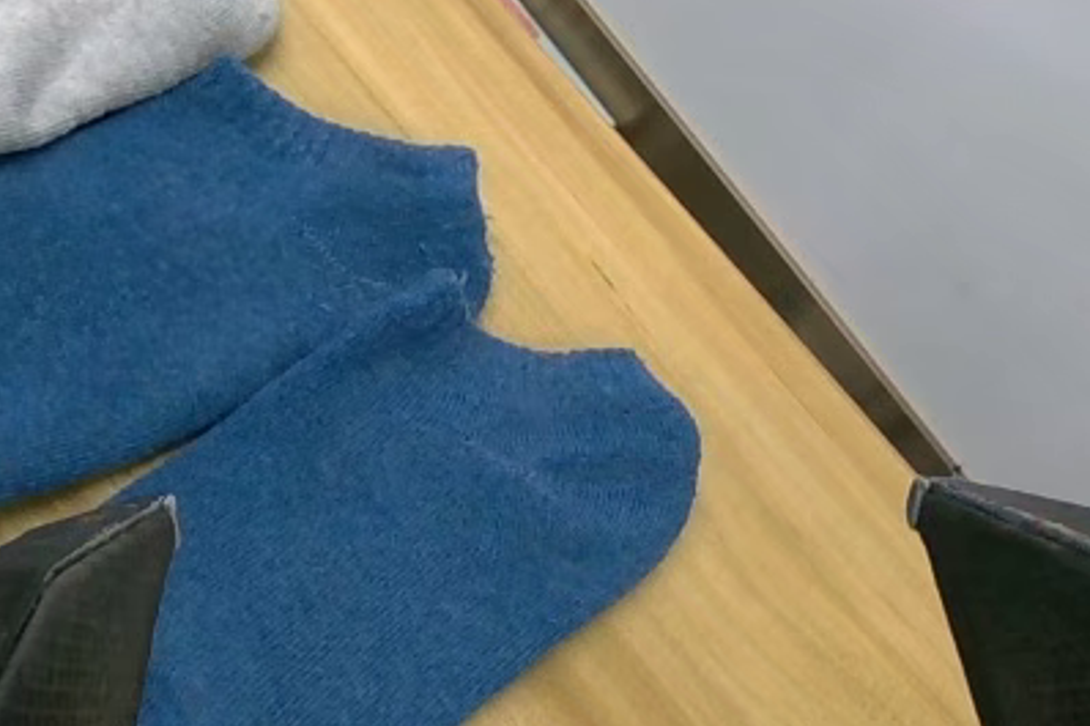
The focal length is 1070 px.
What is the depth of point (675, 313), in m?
0.31
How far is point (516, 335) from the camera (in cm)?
28.1
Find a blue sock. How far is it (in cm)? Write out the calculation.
Pixel: (439, 494)
Opposite edges: (206, 436), (456, 724)
Apparent size = sqrt((456 - 206)**2 + (724 - 436)**2) = 381 px
Physical size ~ 8.2 cm
Distance = focal length * physical size / apparent size = 1070 * 8.2 / 381 = 23.0 cm
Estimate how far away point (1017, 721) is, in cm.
8.4
